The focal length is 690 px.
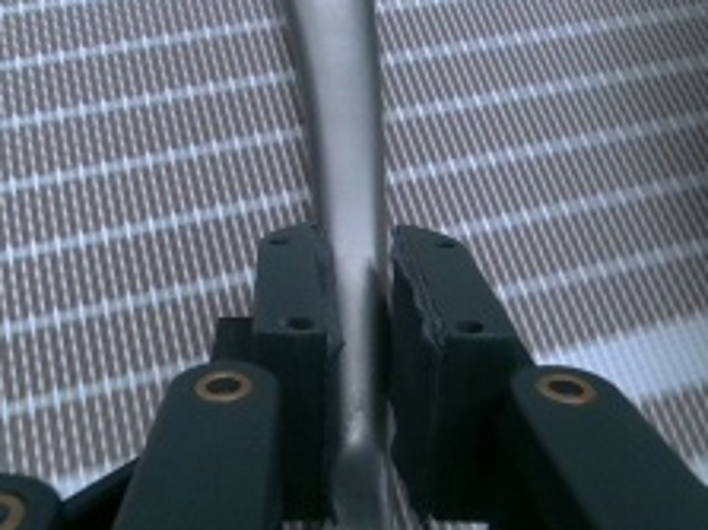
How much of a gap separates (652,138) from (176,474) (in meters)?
0.12

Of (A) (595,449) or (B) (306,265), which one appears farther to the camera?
(B) (306,265)

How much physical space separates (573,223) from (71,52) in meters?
0.10

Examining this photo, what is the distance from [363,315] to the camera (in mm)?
99

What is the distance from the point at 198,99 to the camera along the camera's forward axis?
0.13 metres

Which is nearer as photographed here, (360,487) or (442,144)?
(360,487)

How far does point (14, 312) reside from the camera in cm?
10.6

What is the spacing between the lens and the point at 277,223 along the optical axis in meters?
0.12

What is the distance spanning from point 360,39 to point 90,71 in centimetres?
5.0

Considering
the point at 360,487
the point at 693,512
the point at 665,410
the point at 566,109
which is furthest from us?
the point at 566,109

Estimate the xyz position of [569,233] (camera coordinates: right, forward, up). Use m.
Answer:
(0.039, 0.127, 0.006)

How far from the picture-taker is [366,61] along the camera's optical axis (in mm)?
119

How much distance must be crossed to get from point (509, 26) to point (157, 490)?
0.396 feet

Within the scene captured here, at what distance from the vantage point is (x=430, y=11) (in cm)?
14.4

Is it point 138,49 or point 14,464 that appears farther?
point 138,49

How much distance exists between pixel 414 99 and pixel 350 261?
0.05m

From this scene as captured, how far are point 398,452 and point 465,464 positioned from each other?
13mm

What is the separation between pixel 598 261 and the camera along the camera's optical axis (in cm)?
12.5

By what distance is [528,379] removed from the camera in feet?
0.25

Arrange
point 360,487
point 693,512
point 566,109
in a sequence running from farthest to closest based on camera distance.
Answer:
point 566,109, point 360,487, point 693,512

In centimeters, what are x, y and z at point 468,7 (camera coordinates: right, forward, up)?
(2.3, 14.5, 5.3)

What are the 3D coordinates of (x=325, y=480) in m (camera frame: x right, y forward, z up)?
(-0.004, 0.083, -0.026)

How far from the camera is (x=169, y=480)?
59mm
